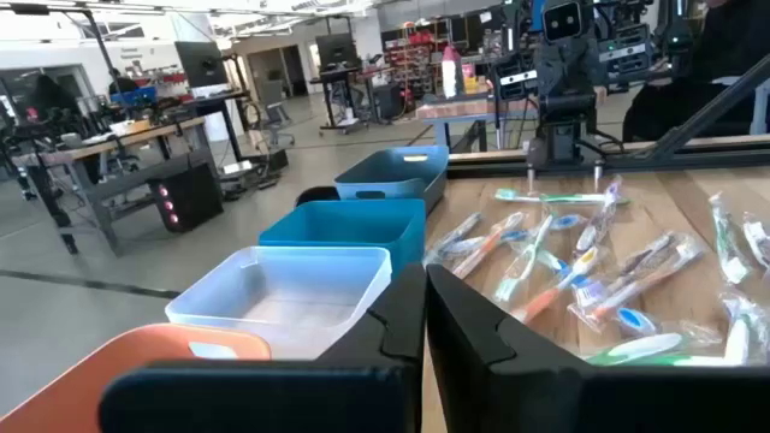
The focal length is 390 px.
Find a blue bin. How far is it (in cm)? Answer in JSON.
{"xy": [345, 223], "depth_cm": 55.8}
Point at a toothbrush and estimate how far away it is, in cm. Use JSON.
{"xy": [544, 300], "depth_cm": 37.4}
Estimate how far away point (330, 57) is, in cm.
492.4
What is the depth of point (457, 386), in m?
0.073
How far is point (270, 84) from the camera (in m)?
5.048
